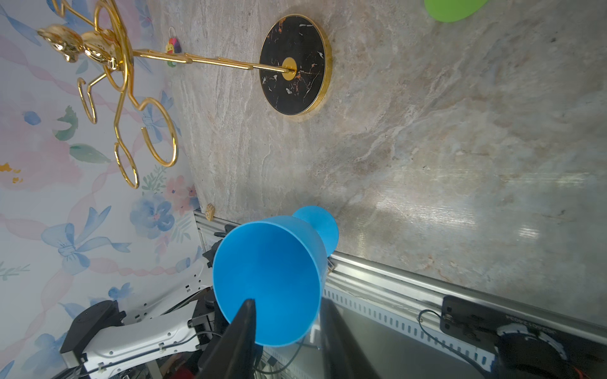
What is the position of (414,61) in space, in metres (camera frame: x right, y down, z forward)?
(0.178, -0.166, 0.294)

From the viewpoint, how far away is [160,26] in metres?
0.63

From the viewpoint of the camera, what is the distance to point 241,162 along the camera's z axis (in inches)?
23.12

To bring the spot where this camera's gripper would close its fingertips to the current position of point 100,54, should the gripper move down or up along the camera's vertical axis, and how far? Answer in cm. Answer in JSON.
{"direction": "up", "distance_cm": 16.3}

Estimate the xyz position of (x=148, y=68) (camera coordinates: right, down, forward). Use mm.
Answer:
(-455, -376, 700)

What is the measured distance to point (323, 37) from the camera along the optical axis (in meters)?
0.34

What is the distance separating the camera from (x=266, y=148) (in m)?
0.51

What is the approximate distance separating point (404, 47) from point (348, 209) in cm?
26.3

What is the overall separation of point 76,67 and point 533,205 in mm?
980

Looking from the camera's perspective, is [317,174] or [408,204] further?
[317,174]

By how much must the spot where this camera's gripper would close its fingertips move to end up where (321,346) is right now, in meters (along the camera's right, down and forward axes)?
(0.098, 0.367, 0.505)

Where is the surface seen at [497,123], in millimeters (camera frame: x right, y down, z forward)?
(261, -76, 263)

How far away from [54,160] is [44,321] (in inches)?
15.66

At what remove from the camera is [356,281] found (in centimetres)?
46.4

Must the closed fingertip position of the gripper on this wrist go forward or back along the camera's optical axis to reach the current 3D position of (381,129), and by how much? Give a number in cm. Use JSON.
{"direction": "forward", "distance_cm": 25.1}

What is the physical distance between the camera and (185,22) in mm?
559

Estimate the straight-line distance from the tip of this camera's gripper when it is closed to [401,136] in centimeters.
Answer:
32.4

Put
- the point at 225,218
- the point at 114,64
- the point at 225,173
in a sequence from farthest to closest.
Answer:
1. the point at 225,218
2. the point at 225,173
3. the point at 114,64

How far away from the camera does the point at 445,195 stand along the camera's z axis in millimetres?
318

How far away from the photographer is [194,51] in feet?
1.86

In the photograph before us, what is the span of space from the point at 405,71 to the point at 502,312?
36.2cm

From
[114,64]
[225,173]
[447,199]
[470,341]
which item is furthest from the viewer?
[225,173]

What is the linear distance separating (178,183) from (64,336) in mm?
504

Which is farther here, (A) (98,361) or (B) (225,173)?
(B) (225,173)

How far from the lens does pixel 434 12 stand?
0.875 feet

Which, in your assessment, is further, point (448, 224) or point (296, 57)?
point (296, 57)

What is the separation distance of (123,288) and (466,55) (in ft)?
3.22
